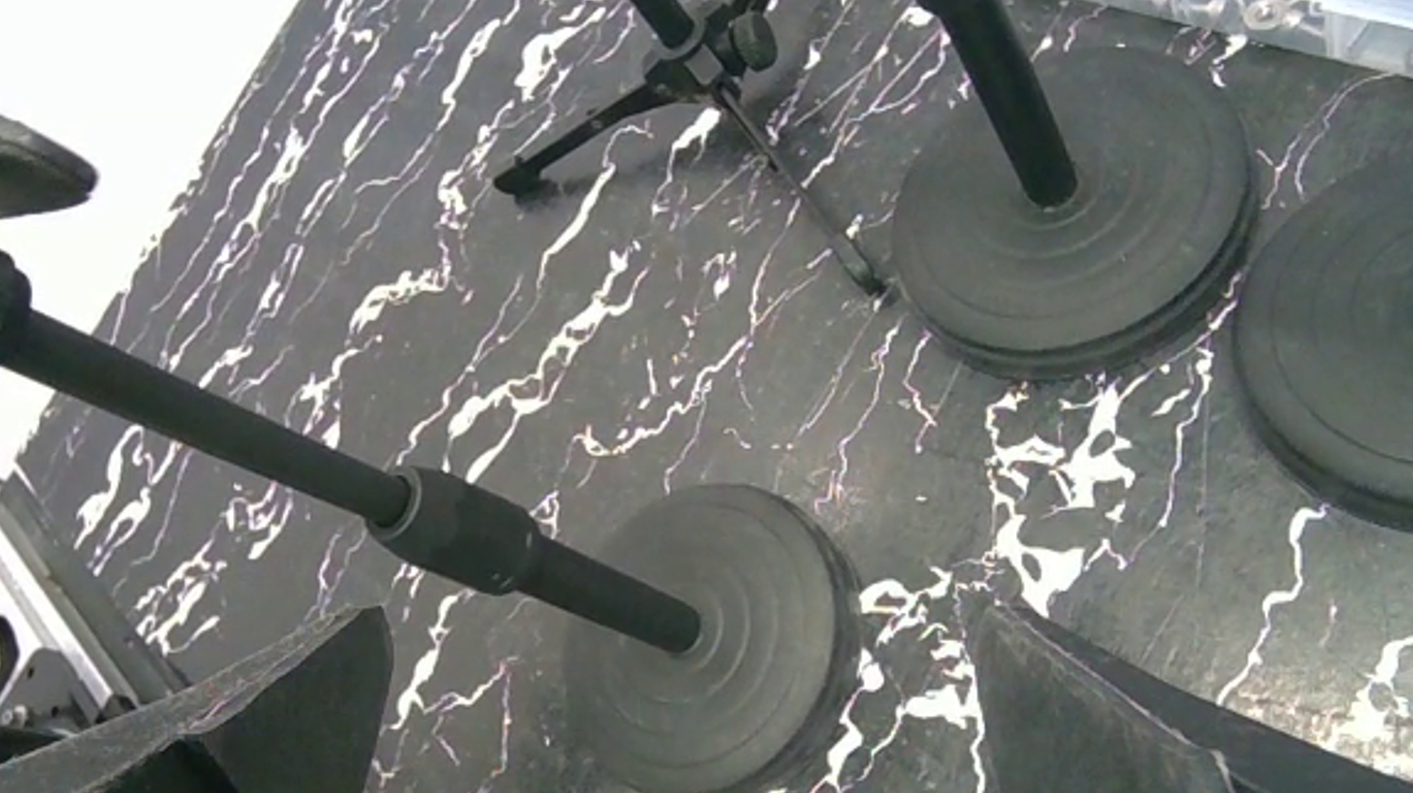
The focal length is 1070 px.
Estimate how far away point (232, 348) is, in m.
0.588
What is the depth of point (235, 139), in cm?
66.8
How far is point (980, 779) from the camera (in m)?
0.307
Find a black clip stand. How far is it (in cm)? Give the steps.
Position in the image: (1072, 222)
Edges: (932, 136), (1231, 108)
Size in the image = sqrt((1231 - 932)^2 + (136 - 108)^2) = 300 px
Physical size ≈ 9.3 cm
Depth = focal length * physical size / size in the image = 1070 * 9.3 / 300 = 33.2 cm
